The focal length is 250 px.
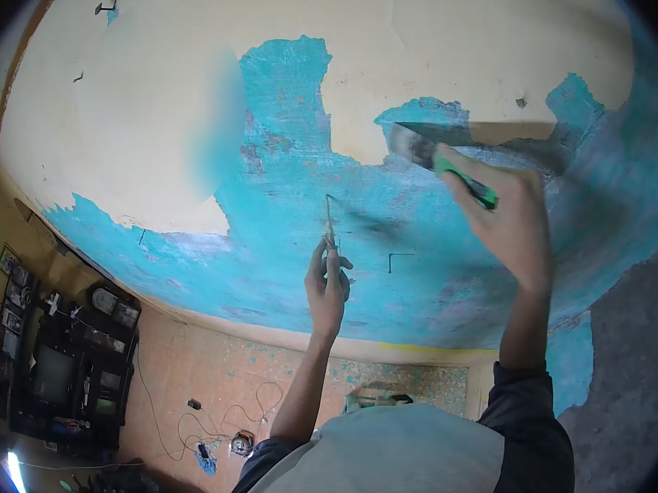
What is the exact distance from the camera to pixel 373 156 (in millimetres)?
332

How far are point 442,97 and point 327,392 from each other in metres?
2.12

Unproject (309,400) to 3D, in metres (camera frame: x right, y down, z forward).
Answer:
(-0.033, 0.261, 0.370)

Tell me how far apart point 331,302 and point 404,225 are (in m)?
0.20

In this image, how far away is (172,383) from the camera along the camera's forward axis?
1.86m

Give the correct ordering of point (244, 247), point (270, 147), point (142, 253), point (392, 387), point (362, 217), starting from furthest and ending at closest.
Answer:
point (392, 387)
point (142, 253)
point (244, 247)
point (362, 217)
point (270, 147)

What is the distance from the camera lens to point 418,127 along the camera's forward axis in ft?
0.92

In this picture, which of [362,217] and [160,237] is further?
[160,237]

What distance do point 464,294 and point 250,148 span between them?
0.66 m

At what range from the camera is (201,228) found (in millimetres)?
587

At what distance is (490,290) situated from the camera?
1.972 feet

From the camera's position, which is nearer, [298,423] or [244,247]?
[298,423]

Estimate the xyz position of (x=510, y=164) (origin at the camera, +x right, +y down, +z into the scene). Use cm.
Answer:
(25.9, -11.9, 28.0)

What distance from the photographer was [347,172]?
1.206 ft

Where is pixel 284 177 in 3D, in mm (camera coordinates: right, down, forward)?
(-72, -113, 397)

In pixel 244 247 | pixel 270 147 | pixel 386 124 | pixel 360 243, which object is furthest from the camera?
pixel 244 247

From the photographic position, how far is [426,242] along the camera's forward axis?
480 millimetres

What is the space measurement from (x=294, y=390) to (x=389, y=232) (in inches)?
13.21

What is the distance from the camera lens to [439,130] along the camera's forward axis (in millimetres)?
275

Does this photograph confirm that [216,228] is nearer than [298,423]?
No

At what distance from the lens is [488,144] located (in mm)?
268

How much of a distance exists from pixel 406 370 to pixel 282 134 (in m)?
2.10

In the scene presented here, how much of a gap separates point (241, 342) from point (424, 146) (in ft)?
7.69
